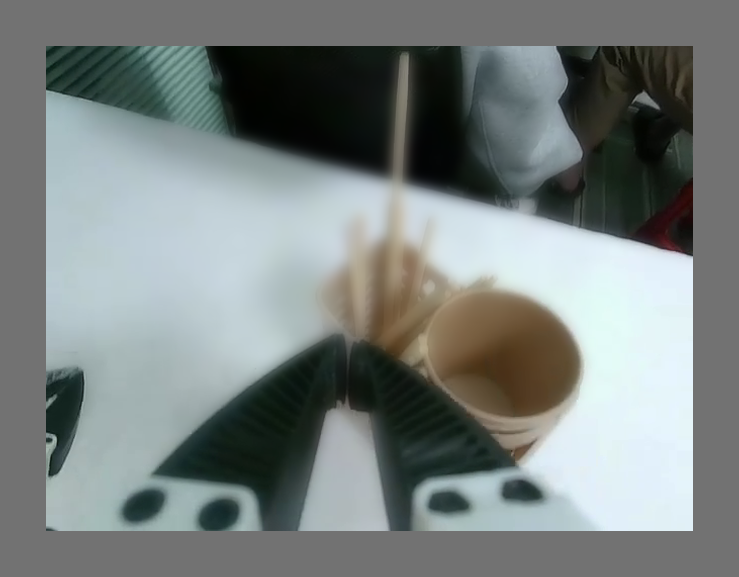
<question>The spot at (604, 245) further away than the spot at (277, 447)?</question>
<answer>Yes</answer>
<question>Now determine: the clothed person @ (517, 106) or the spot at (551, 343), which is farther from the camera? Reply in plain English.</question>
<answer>The farther one is the clothed person @ (517, 106).</answer>
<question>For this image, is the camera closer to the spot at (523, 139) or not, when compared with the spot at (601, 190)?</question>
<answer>Yes</answer>
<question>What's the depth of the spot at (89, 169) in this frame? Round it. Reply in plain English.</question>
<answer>Looks like 56 cm.</answer>
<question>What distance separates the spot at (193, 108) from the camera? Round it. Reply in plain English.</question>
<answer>Approximately 115 cm.</answer>
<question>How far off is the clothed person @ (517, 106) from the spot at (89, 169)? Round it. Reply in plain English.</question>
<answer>Just about 51 cm.</answer>
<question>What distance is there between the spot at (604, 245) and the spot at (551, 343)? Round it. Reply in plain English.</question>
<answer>Estimated: 32 cm.</answer>
